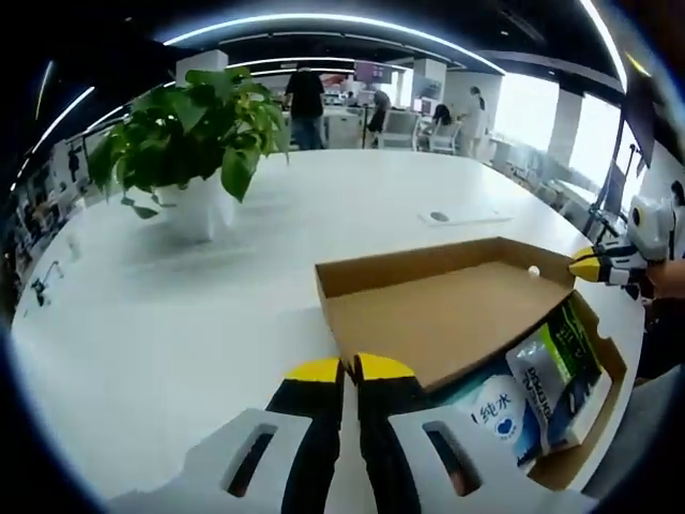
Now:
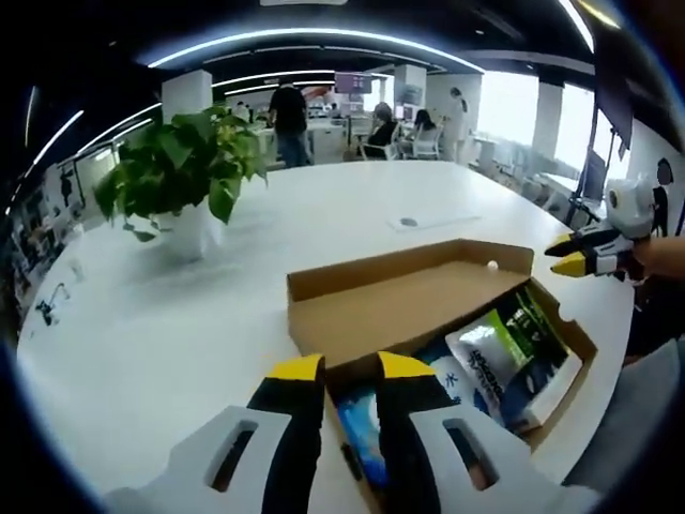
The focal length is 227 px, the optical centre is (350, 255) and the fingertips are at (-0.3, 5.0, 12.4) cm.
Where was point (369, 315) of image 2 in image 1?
[409, 315]
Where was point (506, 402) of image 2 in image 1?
[553, 423]
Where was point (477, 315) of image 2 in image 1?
[531, 330]
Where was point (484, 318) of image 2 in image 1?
[537, 333]
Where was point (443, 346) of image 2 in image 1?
[503, 365]
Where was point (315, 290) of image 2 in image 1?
[348, 287]
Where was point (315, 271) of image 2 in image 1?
[347, 262]
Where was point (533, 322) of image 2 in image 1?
[575, 338]
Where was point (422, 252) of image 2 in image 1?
[459, 249]
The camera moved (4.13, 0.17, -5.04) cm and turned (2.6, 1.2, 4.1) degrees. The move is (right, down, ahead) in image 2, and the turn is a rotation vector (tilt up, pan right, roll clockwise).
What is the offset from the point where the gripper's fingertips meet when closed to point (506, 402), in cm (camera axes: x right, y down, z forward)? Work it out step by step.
In image 1: (553, 423)
Lens distortion: too large to triangulate
Depth ≈ 14.0 cm
Right of the camera ≈ 14.6 cm
Down from the camera ≈ 13.7 cm
From the fingertips = (right, down, depth) - fingertips = (14.6, 13.7, 14.0) - (-0.3, 5.0, 12.4) = (14.9, 8.7, 1.6) cm
Between the fingers? no
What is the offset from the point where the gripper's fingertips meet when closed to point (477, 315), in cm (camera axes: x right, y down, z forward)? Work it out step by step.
In image 1: (531, 330)
Lens distortion: too large to triangulate
Depth ≈ 20.9 cm
Right of the camera ≈ 13.6 cm
Down from the camera ≈ 6.4 cm
From the fingertips = (right, down, depth) - fingertips = (13.6, 6.4, 20.9) - (-0.3, 5.0, 12.4) = (13.9, 1.4, 8.5) cm
Between the fingers? no
